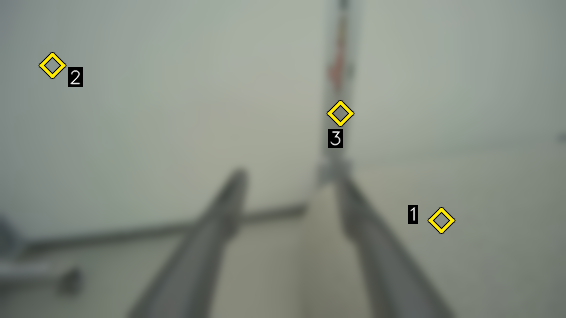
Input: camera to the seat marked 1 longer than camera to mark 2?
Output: no
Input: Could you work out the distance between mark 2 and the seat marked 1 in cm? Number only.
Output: 70.6
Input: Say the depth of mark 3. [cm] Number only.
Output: 56.1
